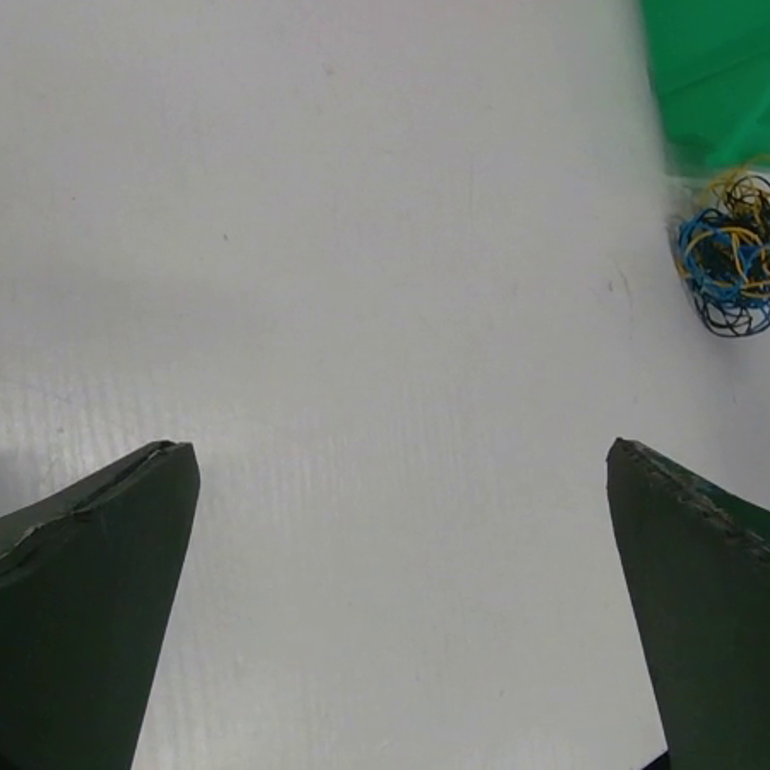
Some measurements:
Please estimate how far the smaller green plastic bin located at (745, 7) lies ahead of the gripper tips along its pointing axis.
12.5 inches
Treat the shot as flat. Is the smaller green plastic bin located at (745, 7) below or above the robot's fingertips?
Above
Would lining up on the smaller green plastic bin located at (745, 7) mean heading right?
Yes
